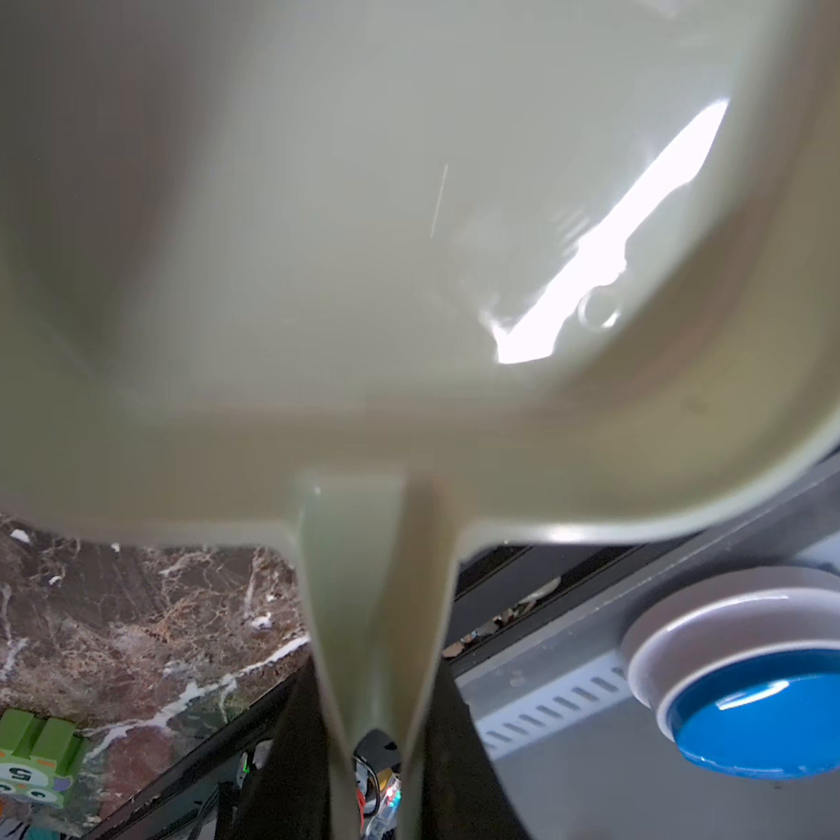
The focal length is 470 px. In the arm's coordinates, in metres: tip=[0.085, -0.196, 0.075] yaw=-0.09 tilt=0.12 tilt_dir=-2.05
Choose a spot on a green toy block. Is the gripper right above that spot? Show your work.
Green toy block: at (29, 757)
Going straight down, the gripper lands at: (379, 450)
Offset right in the picture ≈ -0.188 m
Offset up in the picture ≈ -0.192 m
Picture right, in the arm's axes = (cos(yaw), sin(yaw)) = (cos(-0.09), sin(-0.09)) = (0.996, -0.090)
Picture up, in the arm's axes = (-sin(yaw), cos(yaw)) = (0.090, 0.996)
Move = offset right · picture right + offset up · picture up = -0.188 · (0.996, -0.090) + (-0.192) · (0.090, 0.996) = (-0.205, -0.174) m
Target = tip + move = (0.085, -0.196) + (-0.205, -0.174) = (-0.120, -0.370) m
Distance to move = √((-0.205)² + (-0.174)²) = 0.269 m
Lined up (within 0.02 m)? 0.269 ≥ 0.02, so no
